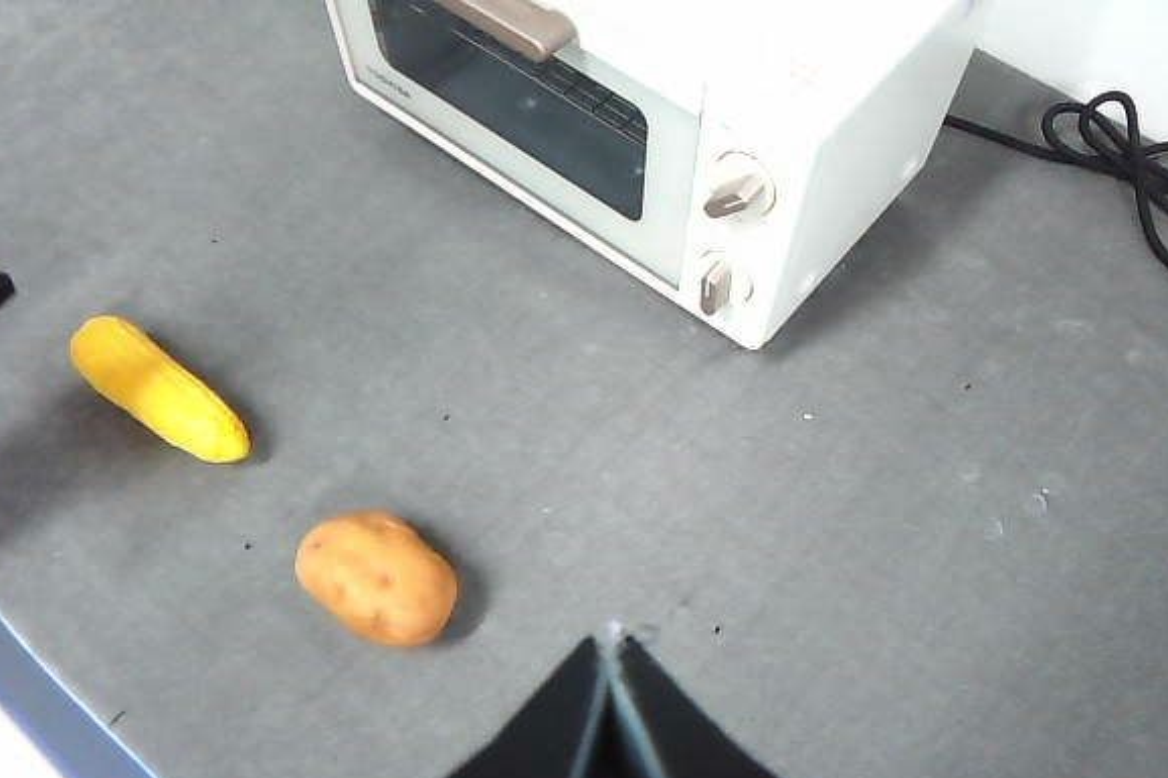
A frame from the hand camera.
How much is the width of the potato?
6 centimeters
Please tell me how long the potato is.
9 centimeters
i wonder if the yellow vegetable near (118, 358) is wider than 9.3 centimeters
No
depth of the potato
48 centimeters
